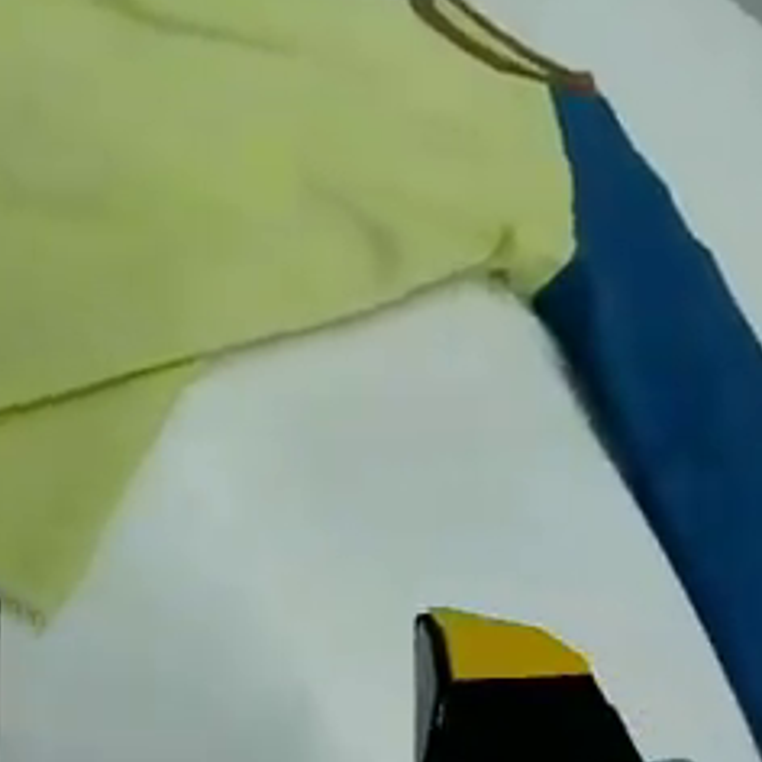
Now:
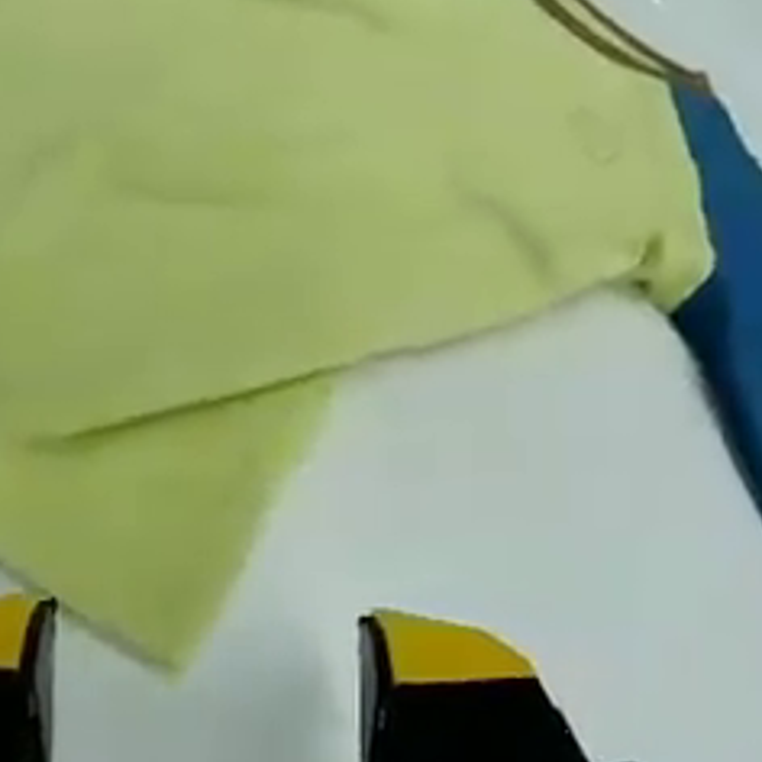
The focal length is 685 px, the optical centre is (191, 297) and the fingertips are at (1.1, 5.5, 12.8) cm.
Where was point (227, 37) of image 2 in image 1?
[111, 65]
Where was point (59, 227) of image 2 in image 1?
out of view
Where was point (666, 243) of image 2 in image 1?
[519, 235]
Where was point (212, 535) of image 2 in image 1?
[82, 504]
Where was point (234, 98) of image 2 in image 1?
[113, 121]
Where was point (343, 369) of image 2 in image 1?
[206, 358]
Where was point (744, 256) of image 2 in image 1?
[614, 245]
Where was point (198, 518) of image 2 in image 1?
[71, 489]
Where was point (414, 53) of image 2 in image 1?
[295, 69]
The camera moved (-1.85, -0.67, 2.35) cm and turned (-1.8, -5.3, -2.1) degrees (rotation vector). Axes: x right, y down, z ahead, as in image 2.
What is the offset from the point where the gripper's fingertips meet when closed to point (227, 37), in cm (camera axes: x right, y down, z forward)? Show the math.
Same point in image 1: (111, 65)
Lens distortion: too large to triangulate
Estimated depth ≈ 27.6 cm
Right of the camera ≈ 1.5 cm
Down from the camera ≈ -11.1 cm
Offset = (right, down, depth) − fingertips = (1.5, -11.1, 27.6) − (1.1, 5.5, 12.8) = (0.4, -16.6, 14.8) cm
Would the fingertips close on that exact spot? no
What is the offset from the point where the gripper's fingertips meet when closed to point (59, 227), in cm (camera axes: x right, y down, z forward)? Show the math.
Same point in image 1: out of view, so can't triangulate
Estimated depth ≈ 20.1 cm
Right of the camera = (x − centre x) × depth / focal length = (59 − 191) × 20.1 / 685 = -3.9 cm
Down from the camera = (y − centre y) × depth / focal length = (227 − 297) × 20.1 / 685 = -2.1 cm
Offset = (right, down, depth) − fingertips = (-3.9, -2.1, 20.1) − (1.1, 5.5, 12.8) = (-5.0, -7.6, 7.3) cm
Would the fingertips close on that exact spot? no
